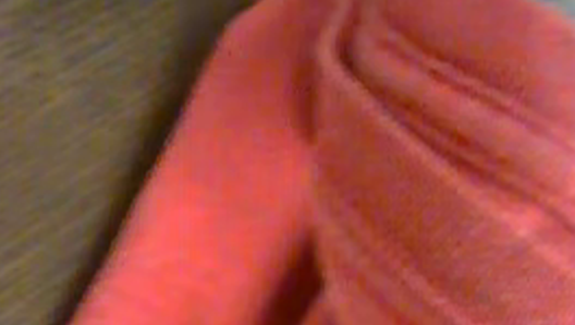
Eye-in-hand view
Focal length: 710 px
[request] Estimate the distance that separates pixel x=201, y=110 and pixel x=571, y=138. Measure in mm.
[reply] 64mm.
[request] depth of pixel x=571, y=138
Measure in mm.
[reply] 123mm.
[request] From where this photo was taken, how far away is pixel x=66, y=197 in mm?
[reply] 128mm.
[request] Camera-to-pixel x=401, y=149 range in mm?
[reply] 125mm.
